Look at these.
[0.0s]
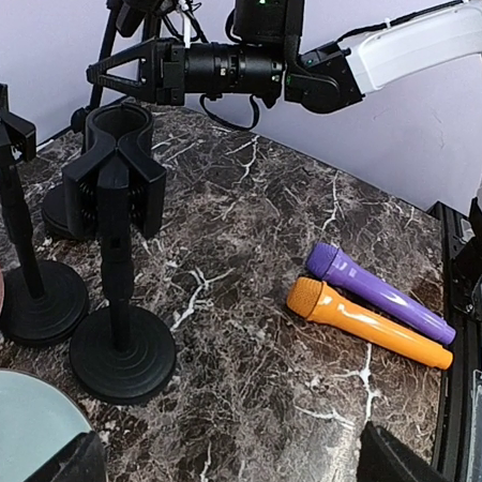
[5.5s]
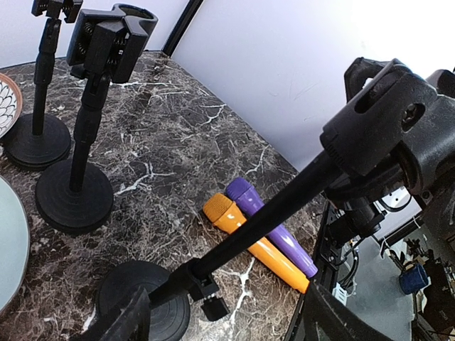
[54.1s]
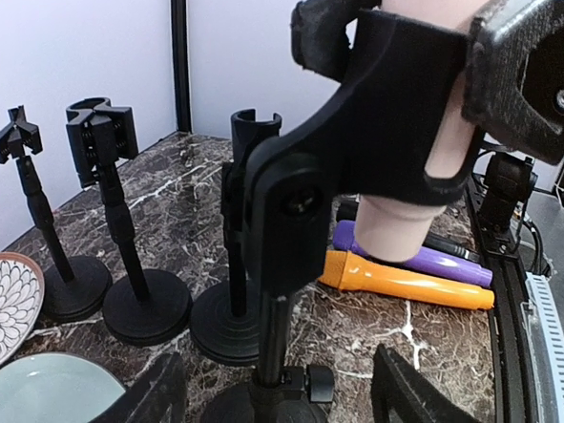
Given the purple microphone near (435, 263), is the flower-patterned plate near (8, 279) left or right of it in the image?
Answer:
left
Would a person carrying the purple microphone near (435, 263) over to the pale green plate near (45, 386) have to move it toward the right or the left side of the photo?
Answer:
left
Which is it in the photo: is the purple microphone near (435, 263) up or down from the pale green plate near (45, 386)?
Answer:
up
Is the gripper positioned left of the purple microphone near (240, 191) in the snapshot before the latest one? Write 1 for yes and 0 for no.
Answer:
1
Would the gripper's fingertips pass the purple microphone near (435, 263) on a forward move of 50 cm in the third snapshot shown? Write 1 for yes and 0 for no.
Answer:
1
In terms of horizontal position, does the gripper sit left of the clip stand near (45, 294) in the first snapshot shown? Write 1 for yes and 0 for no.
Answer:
0
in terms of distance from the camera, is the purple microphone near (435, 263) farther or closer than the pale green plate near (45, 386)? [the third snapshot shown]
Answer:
farther
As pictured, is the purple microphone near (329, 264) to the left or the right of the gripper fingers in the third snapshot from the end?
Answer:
right
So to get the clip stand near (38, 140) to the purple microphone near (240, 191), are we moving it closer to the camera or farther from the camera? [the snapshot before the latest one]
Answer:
farther
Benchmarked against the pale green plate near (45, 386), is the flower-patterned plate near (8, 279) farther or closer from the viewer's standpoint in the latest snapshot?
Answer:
farther
